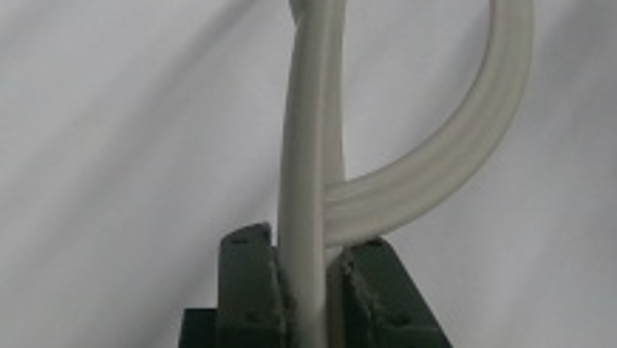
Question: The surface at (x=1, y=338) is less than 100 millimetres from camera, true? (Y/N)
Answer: N

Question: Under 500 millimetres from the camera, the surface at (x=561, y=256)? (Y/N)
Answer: Y

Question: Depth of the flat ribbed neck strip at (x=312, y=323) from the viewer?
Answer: Somewhere near 89 millimetres.

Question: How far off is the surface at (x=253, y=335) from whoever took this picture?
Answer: Maybe 76 millimetres.

